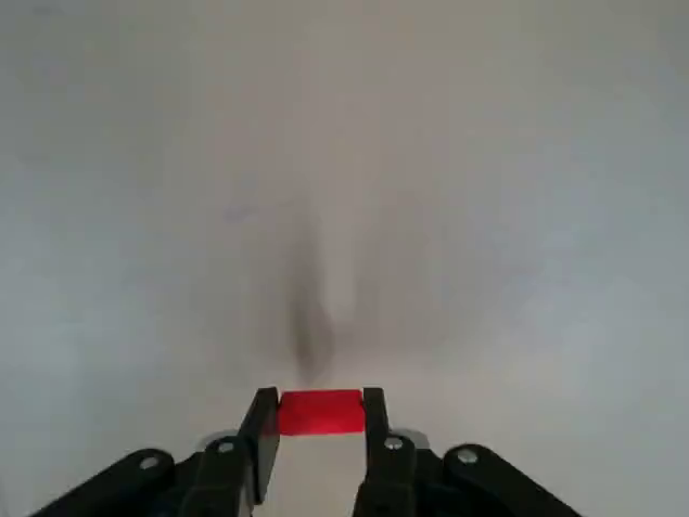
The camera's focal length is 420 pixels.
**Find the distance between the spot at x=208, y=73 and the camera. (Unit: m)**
0.163 meters

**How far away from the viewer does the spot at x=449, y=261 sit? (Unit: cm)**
17.8 centimeters

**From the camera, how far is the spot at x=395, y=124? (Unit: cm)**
16.6 centimeters

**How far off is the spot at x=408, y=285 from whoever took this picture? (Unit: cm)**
18.0 centimeters

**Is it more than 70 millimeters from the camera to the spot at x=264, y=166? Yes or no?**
Yes

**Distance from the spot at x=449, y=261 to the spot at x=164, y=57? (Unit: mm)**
140 millimeters

